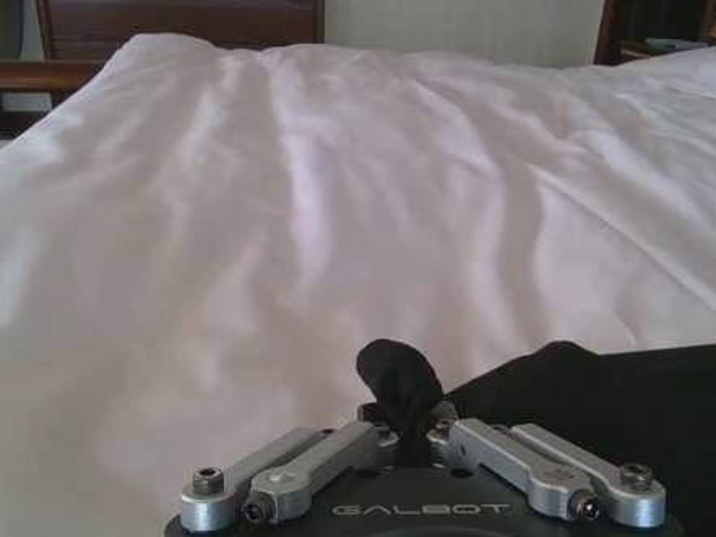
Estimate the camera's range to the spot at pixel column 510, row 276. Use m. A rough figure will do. 0.39
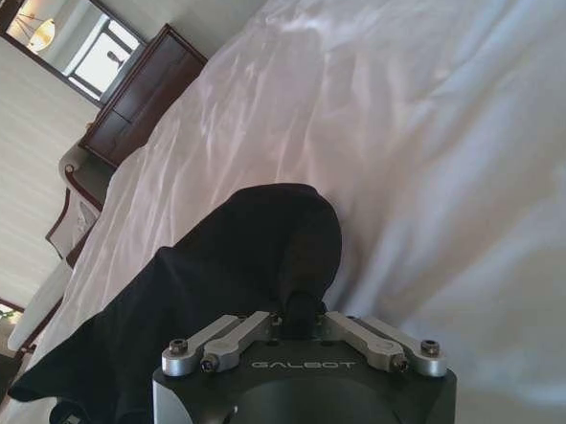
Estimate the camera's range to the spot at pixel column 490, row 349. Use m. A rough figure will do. 0.17
